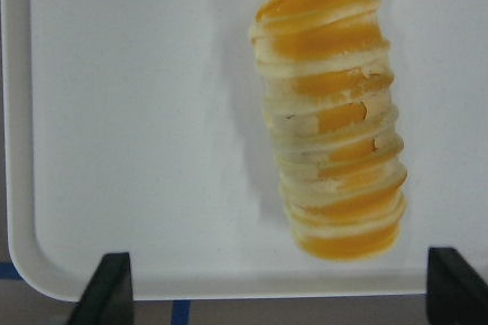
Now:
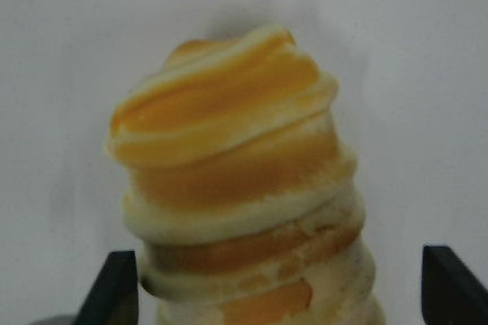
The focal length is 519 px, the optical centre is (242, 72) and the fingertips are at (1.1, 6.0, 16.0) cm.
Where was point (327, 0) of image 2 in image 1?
out of view
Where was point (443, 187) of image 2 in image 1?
[437, 73]
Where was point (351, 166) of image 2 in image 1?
[388, 44]
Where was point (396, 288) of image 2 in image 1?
[409, 131]
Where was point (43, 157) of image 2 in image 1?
[200, 45]
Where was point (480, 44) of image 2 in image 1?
out of view
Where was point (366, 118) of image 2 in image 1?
[392, 27]
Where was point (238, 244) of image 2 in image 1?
[329, 77]
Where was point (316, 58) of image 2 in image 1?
out of view
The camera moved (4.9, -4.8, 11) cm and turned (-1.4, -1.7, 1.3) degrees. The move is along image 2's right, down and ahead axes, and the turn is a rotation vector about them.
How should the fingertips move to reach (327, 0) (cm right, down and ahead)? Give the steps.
Match in image 1: out of view, so can't triangulate
Depth by eye ≈ 16.1 cm
Right of the camera = (x − centre x) × depth ÷ focal length = (327 − 242) × 16.1 ÷ 519 = 2.6 cm
Down from the camera = (y − centre y) × depth ÷ focal length = (0 − 72) × 16.1 ÷ 519 = -2.2 cm
Offset = (right, down, depth) − fingertips = (2.6, -2.2, 16.1) − (1.1, 6.0, 16.0) = (1.5, -8.2, 0.1) cm
Is that point where the fingertips would close? no
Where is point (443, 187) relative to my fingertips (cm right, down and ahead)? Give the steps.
Match in image 1: (437, 73)
Lens distortion: small
Corrected for the turn = (437, 73) rotated by (1.4, 1.7, -1.3) degrees = (455, 56)
Disparity in y = 56 − 187 = -131 px
Pixels from centre = 56 − 72 = -16 px
Depth = (focal length × move down − pixels from centre × move ahead) ÷ disparity = (519 × (-4.8) − (-16) × 11) ÷ (-131) = (-2491.2 − (-176)) ÷ (-131) = -2315.2 ÷ (-131) = 17.7 cm
Right of the camera = (x − centre x) × depth ÷ focal length = (443 − 242) × 17.7 ÷ 519 = 6.9 cm
Down from the camera = (y − centre y) × depth ÷ focal length = (187 − 72) × 17.7 ÷ 519 = 3.9 cm
Offset = (right, down, depth) − fingertips = (6.9, 3.9, 17.7) − (1.1, 6.0, 16.0) = (5.8, -2.1, 1.7) cm
Is that point where the fingertips would close? no
